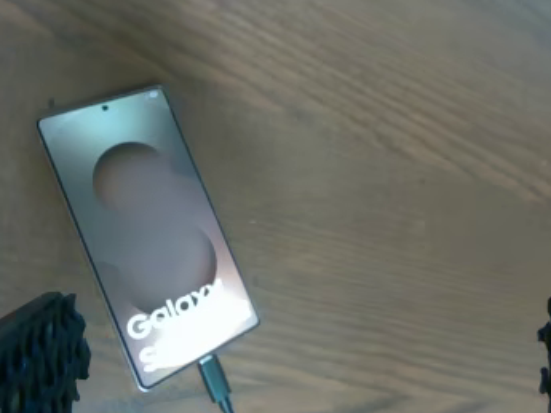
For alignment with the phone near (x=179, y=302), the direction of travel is left.
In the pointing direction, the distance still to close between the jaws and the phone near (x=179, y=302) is 15.8 cm.
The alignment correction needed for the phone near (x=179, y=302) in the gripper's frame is 8.6 cm left and 14.4 cm down.
